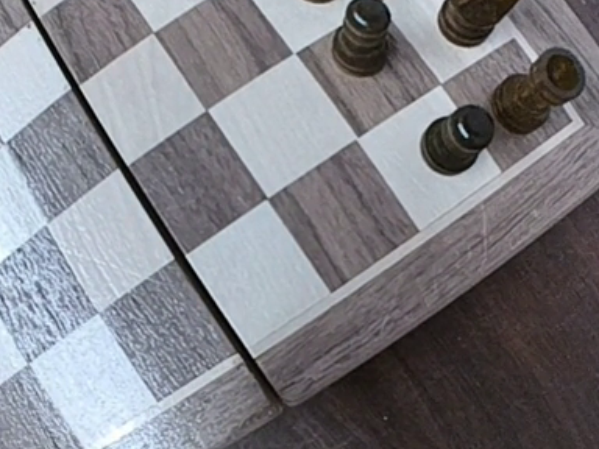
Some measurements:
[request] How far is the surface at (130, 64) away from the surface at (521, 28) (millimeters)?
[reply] 119 millimeters or so.
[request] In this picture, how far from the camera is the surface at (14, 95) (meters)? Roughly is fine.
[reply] Close to 0.15 meters.
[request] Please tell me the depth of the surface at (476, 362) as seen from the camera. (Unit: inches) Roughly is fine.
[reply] About 6 inches.
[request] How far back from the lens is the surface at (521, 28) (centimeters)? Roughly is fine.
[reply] Looks like 15 centimeters.
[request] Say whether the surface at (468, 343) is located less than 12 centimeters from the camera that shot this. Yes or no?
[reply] No.
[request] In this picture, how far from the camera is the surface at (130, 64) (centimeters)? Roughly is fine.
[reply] About 15 centimeters.
